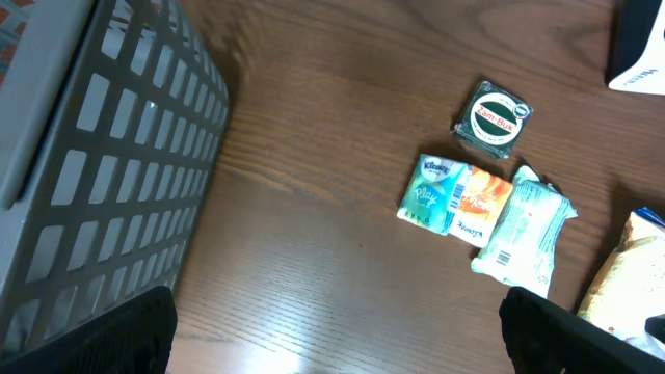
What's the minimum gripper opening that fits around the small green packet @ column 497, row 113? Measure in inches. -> around 2.4in
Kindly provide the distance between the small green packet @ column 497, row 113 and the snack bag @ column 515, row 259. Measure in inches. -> around 6.1in
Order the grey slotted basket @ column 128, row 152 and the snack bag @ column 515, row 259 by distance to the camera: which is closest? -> the grey slotted basket
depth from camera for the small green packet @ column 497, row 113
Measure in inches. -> around 14.1in
